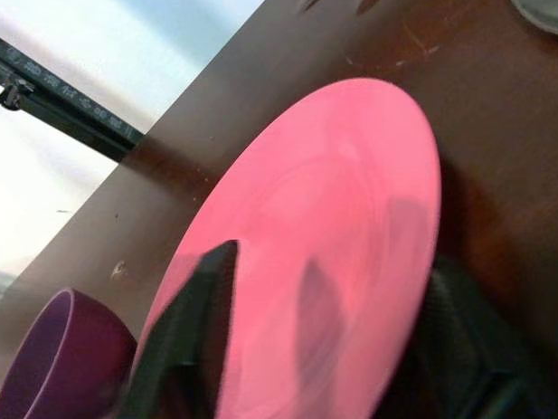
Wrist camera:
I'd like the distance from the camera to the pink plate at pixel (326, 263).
Around 0.147 meters.

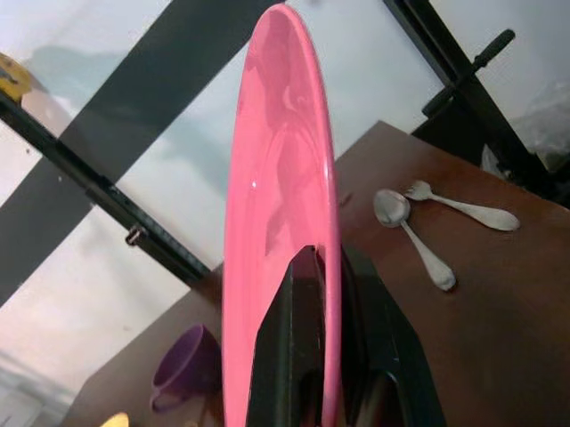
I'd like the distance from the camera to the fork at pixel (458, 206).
Around 0.341 meters.

